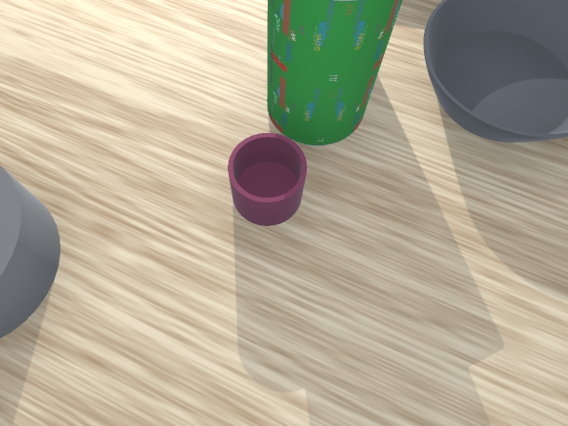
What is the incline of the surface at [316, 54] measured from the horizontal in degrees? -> 90 deg
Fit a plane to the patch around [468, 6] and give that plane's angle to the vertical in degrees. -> 27 deg
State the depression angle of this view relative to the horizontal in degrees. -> 66 deg
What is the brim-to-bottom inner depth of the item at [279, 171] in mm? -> 28 mm
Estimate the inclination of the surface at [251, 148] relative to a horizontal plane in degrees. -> 90 deg
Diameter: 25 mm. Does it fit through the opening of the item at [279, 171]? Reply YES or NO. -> YES
